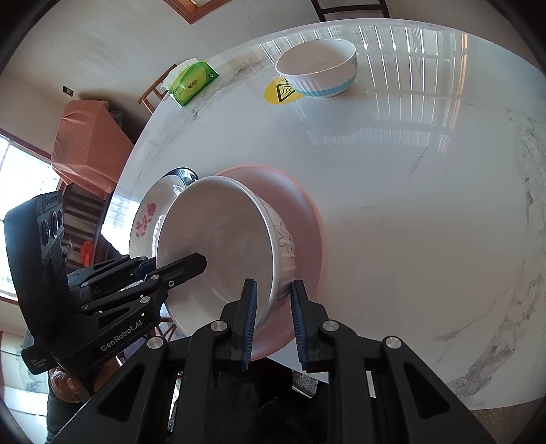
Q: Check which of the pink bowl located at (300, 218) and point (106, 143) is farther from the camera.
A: Point (106, 143), by depth.
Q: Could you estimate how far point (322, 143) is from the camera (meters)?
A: Approximately 0.227 meters.
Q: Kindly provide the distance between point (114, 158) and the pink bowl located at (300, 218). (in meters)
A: About 2.321 meters, straight-line.
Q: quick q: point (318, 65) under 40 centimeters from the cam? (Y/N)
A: Y
